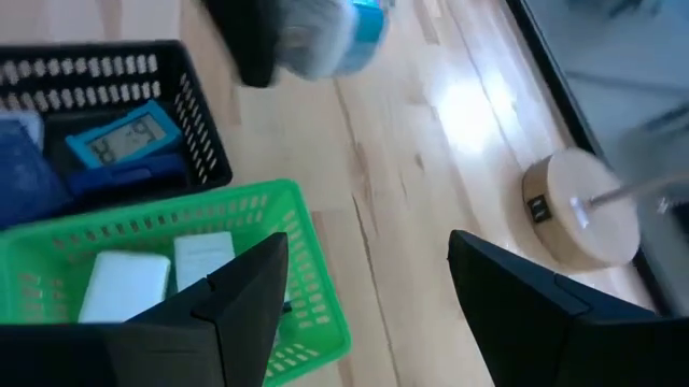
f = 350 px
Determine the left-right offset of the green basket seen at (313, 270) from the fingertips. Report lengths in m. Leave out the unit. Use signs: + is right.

-0.029

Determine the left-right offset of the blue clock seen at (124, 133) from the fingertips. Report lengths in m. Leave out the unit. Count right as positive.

-0.162

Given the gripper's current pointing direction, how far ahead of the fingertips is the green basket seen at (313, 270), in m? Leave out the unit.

0.093

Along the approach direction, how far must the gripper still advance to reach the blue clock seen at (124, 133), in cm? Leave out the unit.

14.3

